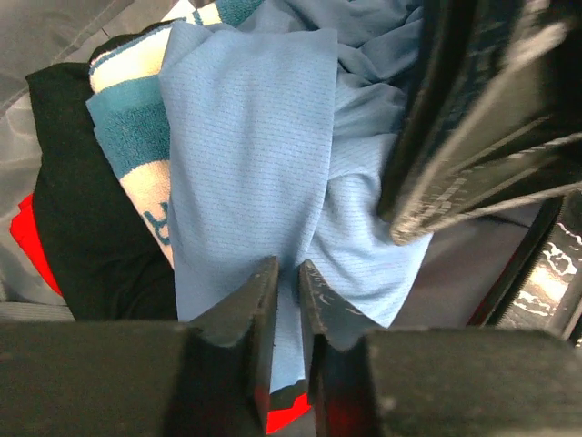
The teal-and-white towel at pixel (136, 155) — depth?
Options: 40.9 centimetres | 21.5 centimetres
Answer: 21.5 centimetres
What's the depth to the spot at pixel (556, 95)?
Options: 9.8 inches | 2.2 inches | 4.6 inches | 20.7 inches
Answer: 4.6 inches
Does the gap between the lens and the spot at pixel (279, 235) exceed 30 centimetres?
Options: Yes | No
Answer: No
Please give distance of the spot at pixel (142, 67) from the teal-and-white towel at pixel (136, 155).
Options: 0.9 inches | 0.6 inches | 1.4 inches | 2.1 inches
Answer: 2.1 inches
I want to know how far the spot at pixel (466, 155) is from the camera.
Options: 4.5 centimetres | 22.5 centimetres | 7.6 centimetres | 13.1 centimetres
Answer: 13.1 centimetres
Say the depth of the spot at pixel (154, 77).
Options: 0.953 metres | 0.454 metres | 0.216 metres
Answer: 0.216 metres
